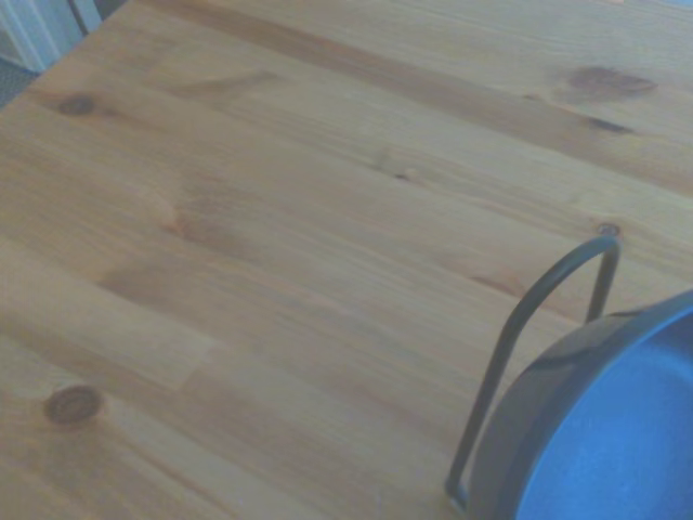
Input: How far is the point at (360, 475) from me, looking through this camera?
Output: 28.6cm.
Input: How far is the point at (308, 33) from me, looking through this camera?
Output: 46.8cm.
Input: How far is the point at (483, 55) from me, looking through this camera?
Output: 44.0cm.
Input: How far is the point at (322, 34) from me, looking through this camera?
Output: 46.6cm.
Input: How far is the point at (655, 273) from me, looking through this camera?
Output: 33.3cm.
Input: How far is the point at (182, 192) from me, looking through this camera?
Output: 39.0cm.
